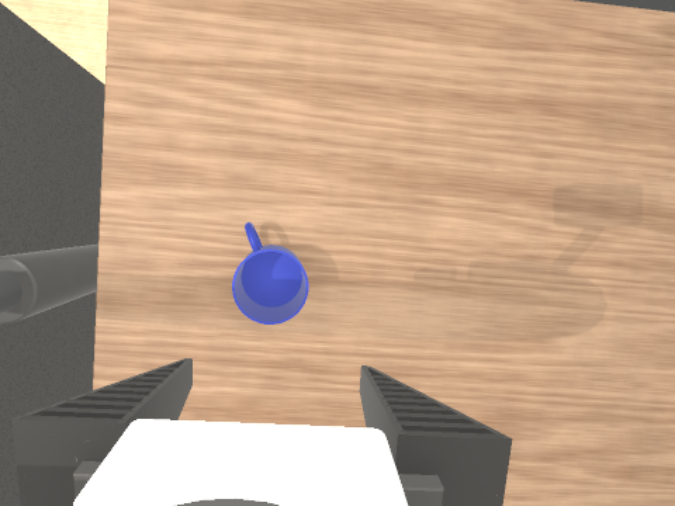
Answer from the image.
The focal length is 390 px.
what depth is point (589, 489) at
(1) 38.8 cm
(2) 23.7 cm
(3) 63.7 cm
(4) 104.6 cm
Answer:
(3) 63.7 cm
Checking: how far is point (369, 255) from my camera right now?
(1) 88.9 cm
(2) 142.5 cm
(3) 55.5 cm
Answer:
(3) 55.5 cm
Tell me the distance from the viewpoint to the mug located at (269, 283).
(1) 80.2 cm
(2) 35.4 cm
(3) 120.7 cm
(4) 53.2 cm
Answer:
(4) 53.2 cm
So how far away from us is point (626, 189) in this picture?
(1) 273.4 cm
(2) 28.4 cm
(3) 128.5 cm
(4) 60.4 cm
Answer:
(4) 60.4 cm
From the camera, how far is point (342, 125)?
(1) 81.9 cm
(2) 34.9 cm
(3) 53.4 cm
Answer:
(3) 53.4 cm
